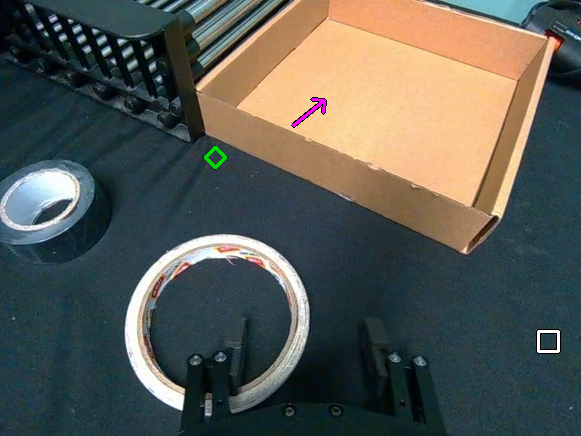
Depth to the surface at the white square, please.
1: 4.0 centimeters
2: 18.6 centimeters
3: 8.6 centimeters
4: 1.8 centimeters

2

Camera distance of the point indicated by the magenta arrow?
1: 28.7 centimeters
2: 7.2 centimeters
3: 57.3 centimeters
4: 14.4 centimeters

1

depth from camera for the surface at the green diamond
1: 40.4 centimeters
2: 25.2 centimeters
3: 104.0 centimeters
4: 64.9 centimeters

2

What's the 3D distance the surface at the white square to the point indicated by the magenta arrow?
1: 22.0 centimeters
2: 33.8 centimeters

1

